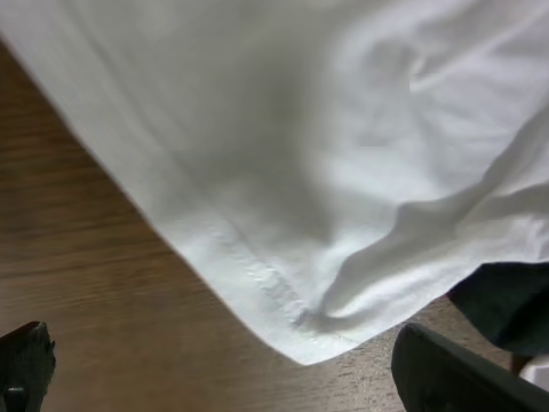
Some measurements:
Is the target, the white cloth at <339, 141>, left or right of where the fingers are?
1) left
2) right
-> 2)
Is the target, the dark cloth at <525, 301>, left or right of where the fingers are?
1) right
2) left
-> 1)
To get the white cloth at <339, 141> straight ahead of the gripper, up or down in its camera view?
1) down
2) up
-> 2)
